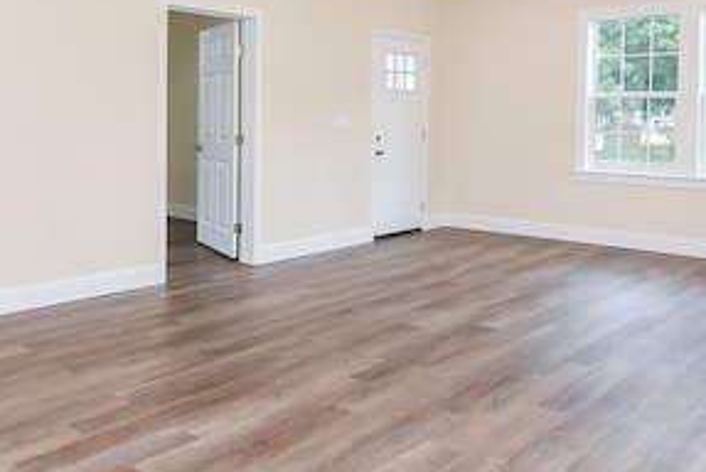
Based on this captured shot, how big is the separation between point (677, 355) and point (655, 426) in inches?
41.4

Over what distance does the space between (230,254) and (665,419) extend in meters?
3.71

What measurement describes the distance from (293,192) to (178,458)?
151 inches

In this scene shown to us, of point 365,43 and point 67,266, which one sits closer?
point 67,266

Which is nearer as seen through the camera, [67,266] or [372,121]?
[67,266]

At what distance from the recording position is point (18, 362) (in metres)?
3.55

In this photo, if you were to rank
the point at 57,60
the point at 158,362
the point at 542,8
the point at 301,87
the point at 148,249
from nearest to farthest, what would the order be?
the point at 158,362 < the point at 57,60 < the point at 148,249 < the point at 301,87 < the point at 542,8

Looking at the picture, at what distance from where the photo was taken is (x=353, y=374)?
370 cm

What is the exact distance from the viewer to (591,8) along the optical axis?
7208 mm

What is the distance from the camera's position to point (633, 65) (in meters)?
7.17

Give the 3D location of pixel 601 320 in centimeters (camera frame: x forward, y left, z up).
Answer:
(487, -148, -48)

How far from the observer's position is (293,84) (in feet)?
20.3

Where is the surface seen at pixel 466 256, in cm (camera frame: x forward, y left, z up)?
(675, -96, -15)

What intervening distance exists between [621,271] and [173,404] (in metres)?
4.26

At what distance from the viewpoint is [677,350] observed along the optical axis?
14.3ft

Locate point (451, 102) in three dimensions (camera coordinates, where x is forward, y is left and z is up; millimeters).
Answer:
(8225, -1058, 1531)

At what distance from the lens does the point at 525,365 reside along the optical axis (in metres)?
3.99

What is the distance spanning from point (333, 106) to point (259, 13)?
4.12 feet

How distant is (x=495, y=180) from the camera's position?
8.07 metres

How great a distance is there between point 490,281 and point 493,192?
8.08ft

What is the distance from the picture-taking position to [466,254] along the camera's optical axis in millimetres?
6867

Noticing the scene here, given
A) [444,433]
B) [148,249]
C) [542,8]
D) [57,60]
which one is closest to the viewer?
[444,433]

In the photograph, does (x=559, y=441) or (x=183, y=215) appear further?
(x=183, y=215)
